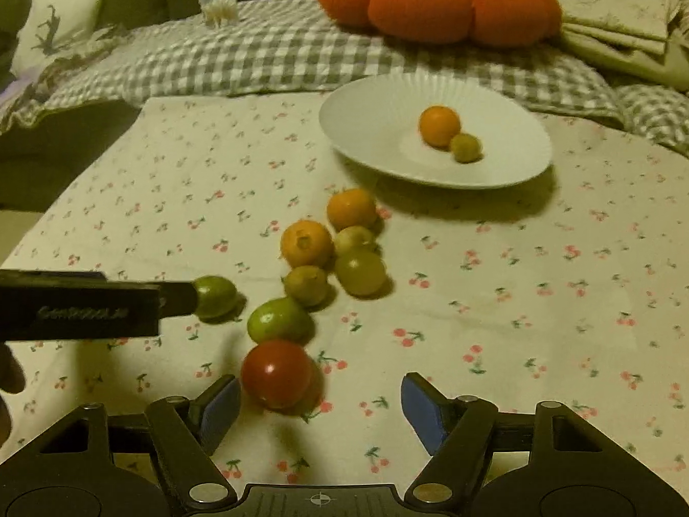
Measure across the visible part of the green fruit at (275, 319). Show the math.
Actual size ≈ 3.9 cm
Edge pixels: (248, 318), (314, 322)
Apparent size = √((314 − 248)² + (322 − 318)²) = 66 px
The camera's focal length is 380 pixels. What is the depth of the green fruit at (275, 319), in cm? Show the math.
Depth = focal length × actual size ÷ apparent size = 380 × 3.9 ÷ 66 = 22.5 cm
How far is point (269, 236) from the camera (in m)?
0.290
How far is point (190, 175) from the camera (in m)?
0.361
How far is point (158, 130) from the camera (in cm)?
44.9
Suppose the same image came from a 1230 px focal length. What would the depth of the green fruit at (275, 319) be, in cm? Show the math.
Depth = focal length × actual size ÷ apparent size = 1230 × 3.9 ÷ 66 = 72.7 cm
